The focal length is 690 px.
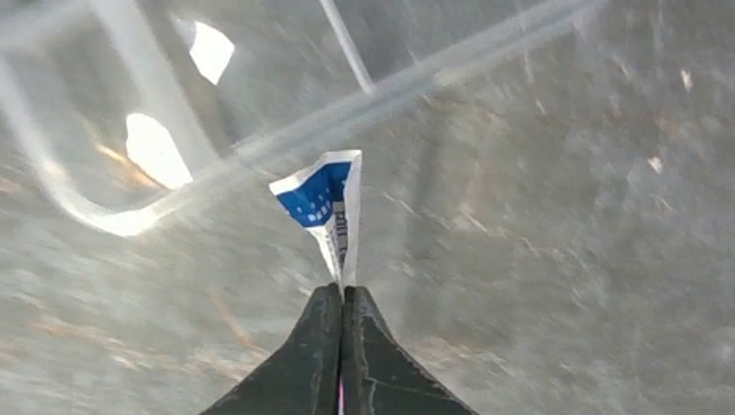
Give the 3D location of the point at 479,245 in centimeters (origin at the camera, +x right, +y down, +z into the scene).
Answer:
(3.2, 1.1, 19.9)

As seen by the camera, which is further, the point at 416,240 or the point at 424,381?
the point at 416,240

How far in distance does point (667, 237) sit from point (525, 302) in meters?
0.044

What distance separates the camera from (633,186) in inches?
7.66

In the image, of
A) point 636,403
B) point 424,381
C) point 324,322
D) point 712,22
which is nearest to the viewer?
point 424,381

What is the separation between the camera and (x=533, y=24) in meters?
0.186

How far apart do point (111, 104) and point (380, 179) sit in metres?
0.079

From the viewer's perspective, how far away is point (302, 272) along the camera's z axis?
0.202m

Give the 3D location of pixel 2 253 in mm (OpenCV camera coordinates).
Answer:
(-111, 14, 203)

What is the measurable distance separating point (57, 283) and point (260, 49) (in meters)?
0.094

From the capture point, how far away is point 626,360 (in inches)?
8.11

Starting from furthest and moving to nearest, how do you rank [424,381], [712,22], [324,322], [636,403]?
[636,403], [712,22], [324,322], [424,381]

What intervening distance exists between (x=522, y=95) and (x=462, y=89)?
0.017 metres

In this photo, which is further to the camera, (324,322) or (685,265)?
(685,265)

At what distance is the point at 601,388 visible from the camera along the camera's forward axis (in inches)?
8.19

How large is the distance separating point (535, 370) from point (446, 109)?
83mm

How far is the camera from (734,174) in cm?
19.3

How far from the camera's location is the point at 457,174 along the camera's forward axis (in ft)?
0.639

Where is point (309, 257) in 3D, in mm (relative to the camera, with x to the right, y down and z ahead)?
(-17, 15, 201)

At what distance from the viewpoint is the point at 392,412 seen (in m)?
0.079

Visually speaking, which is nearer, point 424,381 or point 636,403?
point 424,381

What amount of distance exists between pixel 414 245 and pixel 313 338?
9.5cm

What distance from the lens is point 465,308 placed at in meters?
0.204
